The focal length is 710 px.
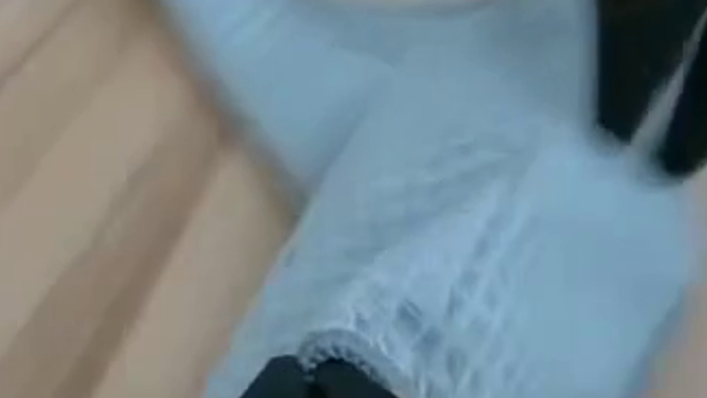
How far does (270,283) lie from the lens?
0.179 meters

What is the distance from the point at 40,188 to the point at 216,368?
72 millimetres

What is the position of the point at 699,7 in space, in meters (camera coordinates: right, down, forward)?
(0.090, -0.050, 0.208)

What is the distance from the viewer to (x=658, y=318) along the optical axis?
23.4 centimetres

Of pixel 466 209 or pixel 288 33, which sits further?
pixel 288 33

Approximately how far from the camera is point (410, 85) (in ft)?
0.765

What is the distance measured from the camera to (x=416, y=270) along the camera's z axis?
16.2cm

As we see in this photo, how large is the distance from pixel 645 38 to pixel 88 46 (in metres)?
0.164

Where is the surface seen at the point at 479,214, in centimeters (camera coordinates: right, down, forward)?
(3.1, 0.4, 18.6)

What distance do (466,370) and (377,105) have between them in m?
0.094

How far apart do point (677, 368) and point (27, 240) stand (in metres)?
0.200

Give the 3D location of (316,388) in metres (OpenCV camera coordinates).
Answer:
(-0.005, 0.025, 0.091)

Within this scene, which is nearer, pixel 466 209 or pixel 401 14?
pixel 466 209

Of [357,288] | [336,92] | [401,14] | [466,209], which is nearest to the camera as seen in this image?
[357,288]

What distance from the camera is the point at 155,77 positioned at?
0.228 meters

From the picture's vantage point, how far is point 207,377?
0.173 meters

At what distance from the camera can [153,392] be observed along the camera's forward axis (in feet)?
0.540

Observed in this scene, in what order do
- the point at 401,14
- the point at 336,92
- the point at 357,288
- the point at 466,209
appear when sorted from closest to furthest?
the point at 357,288 < the point at 466,209 < the point at 336,92 < the point at 401,14

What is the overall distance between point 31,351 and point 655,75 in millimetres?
178

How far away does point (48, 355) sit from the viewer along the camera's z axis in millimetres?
160

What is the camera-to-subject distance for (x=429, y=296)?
0.529ft

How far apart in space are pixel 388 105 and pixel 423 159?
0.032 metres

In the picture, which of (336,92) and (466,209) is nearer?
(466,209)
